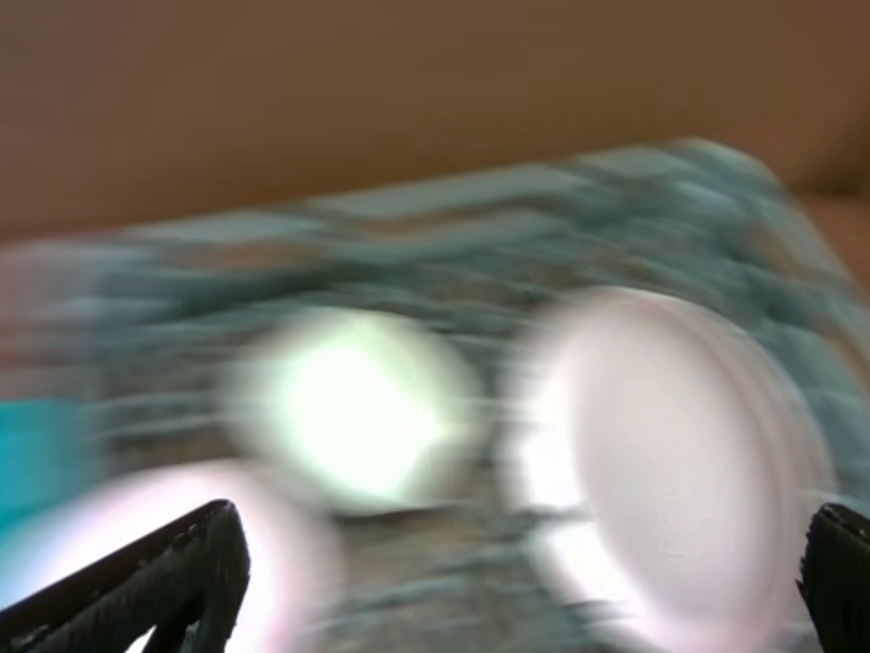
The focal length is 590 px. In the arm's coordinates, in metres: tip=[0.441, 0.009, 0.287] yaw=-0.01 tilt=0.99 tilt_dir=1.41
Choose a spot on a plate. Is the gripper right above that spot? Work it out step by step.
Plate: at (666, 456)
Where the gripper would land: (414, 639)
Error right in the image: about 0.119 m
Error up in the image: about 0.085 m
Image right, in the arm's axes = (cos(yaw), sin(yaw)) = (cos(-0.01), sin(-0.01)) = (1.000, -0.010)
Image up, in the arm's axes = (-sin(yaw), cos(yaw)) = (0.010, 1.000)
Move = error right * image right + error up * image up = 0.119 * (1.000, -0.010) + 0.085 * (0.010, 1.000) = (0.120, 0.084) m
Target = tip + move = (0.441, 0.009) + (0.120, 0.084) = (0.561, 0.093) m
Length of the move = sqrt(0.120^2 + 0.084^2) = 0.146 m
Lined up (within 0.02 m)? 0.146 >= 0.02, so no
